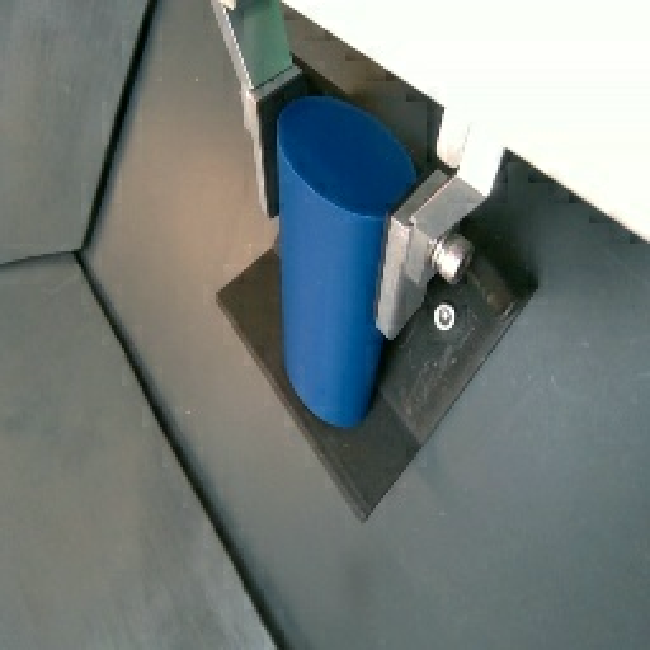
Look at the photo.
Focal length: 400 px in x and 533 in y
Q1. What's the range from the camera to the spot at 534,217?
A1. Somewhere near 168 millimeters.

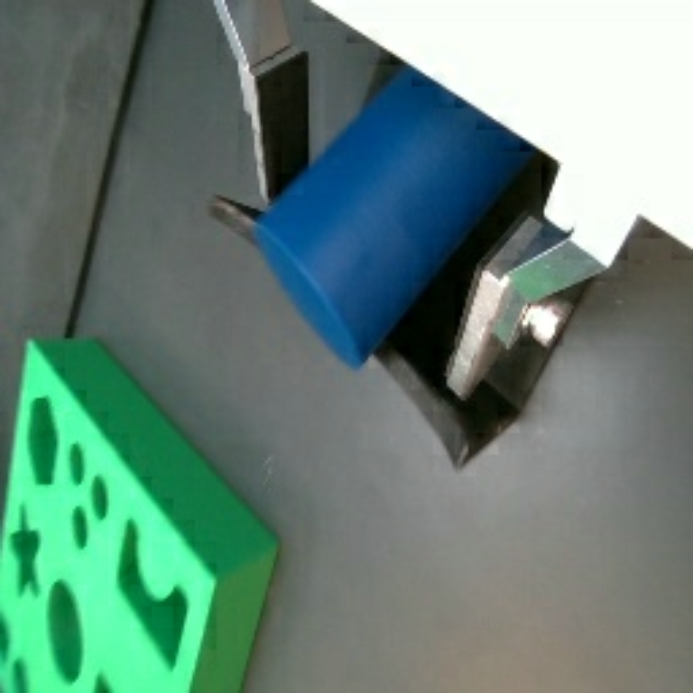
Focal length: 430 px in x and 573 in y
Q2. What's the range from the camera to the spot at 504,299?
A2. Somewhere near 108 millimeters.

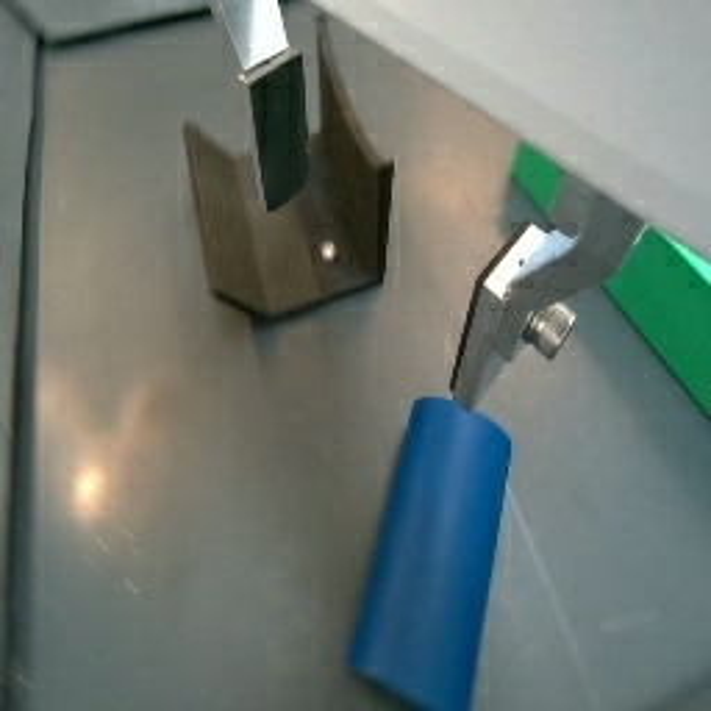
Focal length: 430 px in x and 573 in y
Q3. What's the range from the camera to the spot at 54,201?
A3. Somewhere near 318 millimeters.

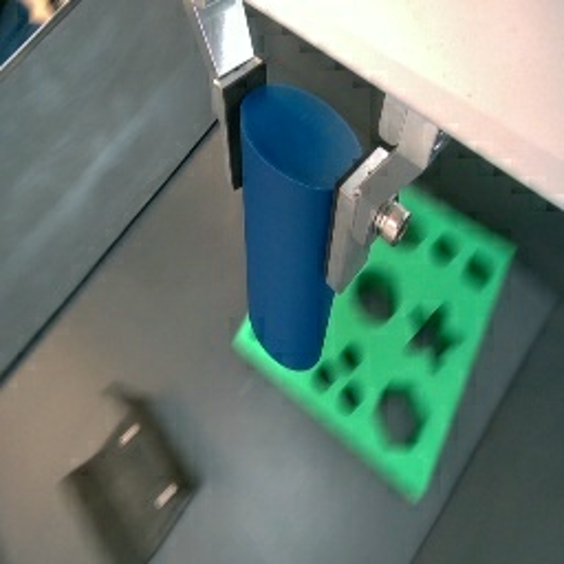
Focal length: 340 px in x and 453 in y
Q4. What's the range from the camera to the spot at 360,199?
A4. Somewhere near 107 millimeters.

